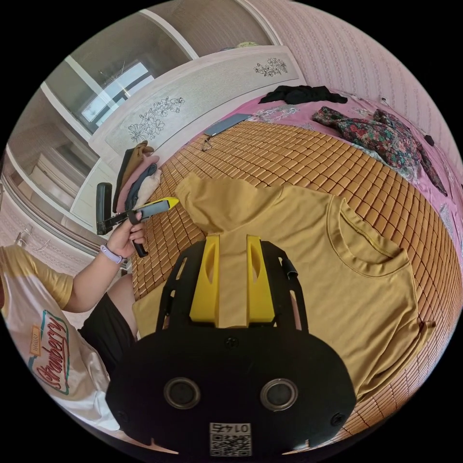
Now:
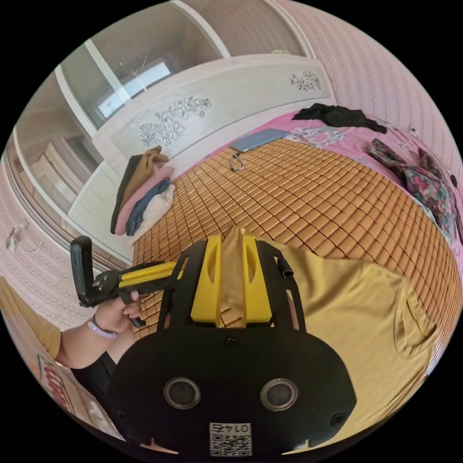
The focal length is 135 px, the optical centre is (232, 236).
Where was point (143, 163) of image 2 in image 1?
[136, 153]
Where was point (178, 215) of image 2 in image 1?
[165, 190]
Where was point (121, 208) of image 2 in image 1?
[120, 190]
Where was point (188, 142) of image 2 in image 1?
[169, 135]
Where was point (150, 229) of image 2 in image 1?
[144, 203]
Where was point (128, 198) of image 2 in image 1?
[126, 181]
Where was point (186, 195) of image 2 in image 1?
[170, 174]
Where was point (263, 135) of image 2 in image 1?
[230, 120]
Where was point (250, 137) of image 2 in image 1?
[220, 123]
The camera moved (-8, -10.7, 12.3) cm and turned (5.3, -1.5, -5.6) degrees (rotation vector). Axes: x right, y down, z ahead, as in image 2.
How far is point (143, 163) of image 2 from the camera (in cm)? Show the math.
In image 1: (136, 153)
Lens distortion: too large to triangulate
Depth by eye ≈ 29.5 cm
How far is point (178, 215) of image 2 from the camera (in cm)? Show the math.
In image 1: (165, 190)
Lens distortion: too large to triangulate
Depth by eye ≈ 40.2 cm
